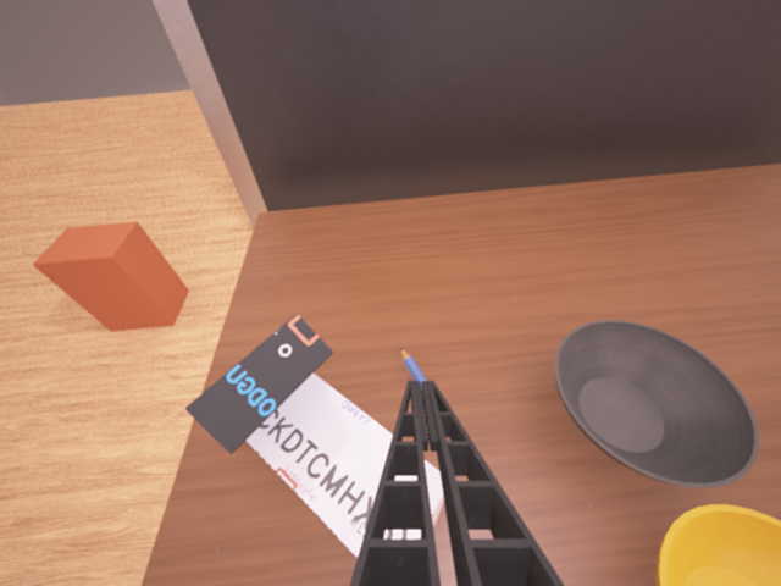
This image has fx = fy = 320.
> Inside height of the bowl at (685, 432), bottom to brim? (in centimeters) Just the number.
3.9
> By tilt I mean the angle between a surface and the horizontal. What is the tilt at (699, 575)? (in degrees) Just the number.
1
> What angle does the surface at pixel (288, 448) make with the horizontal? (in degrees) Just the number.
0
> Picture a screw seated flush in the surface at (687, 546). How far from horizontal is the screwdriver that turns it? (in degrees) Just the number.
43
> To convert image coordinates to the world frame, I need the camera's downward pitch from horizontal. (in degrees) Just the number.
48
